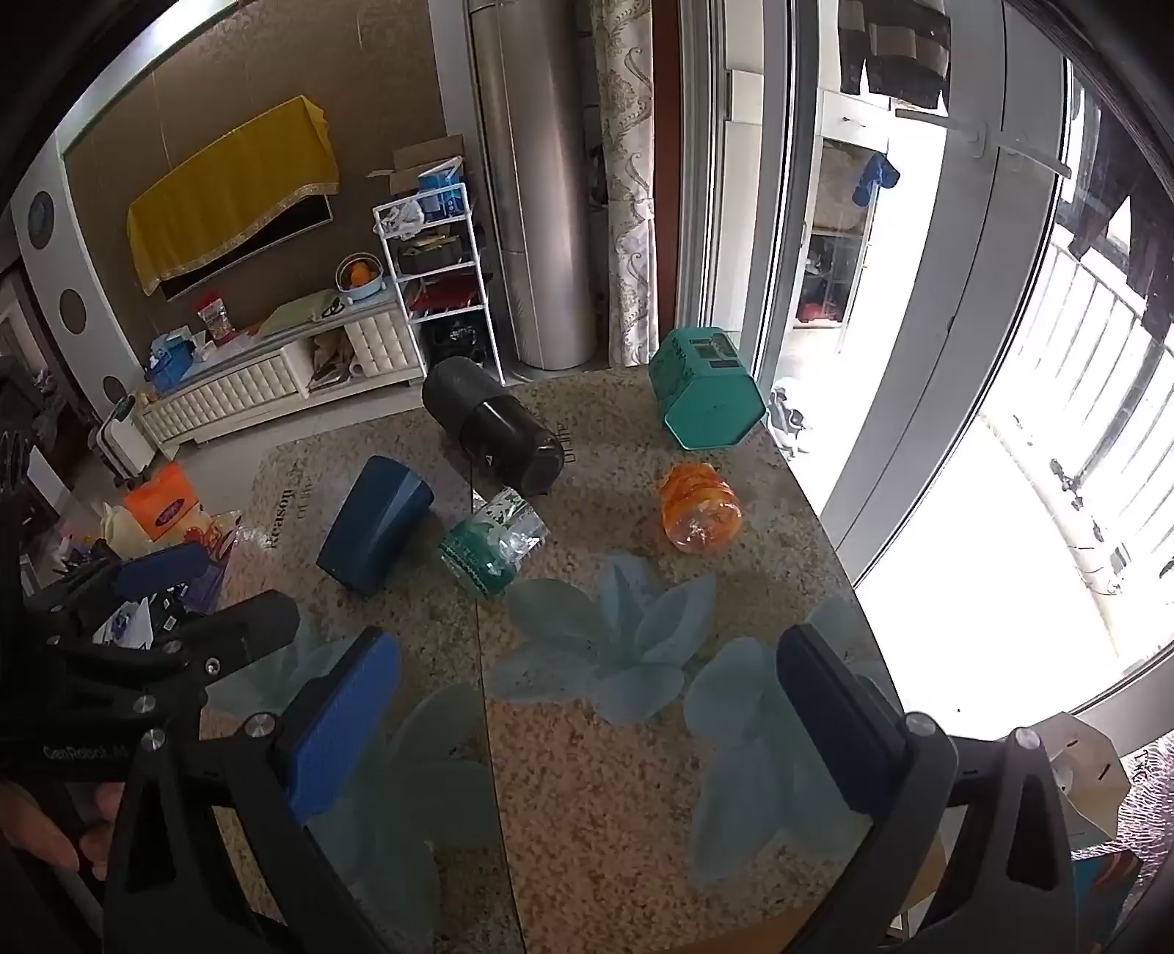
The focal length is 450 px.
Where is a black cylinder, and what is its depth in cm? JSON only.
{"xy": [467, 402], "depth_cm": 42.6}
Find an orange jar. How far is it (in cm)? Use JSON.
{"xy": [698, 505], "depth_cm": 34.4}
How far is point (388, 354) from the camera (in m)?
1.701
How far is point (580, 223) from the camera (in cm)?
139.1
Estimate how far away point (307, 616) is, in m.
0.366
